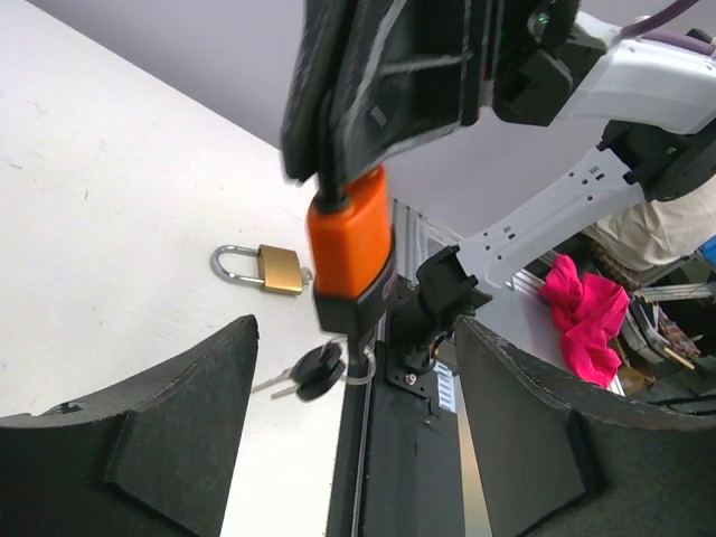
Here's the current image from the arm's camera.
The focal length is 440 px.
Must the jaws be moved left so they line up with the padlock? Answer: yes
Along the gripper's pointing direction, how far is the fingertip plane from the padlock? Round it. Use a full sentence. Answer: In the pointing direction, the distance still to close between the jaws and the padlock is 26 cm.
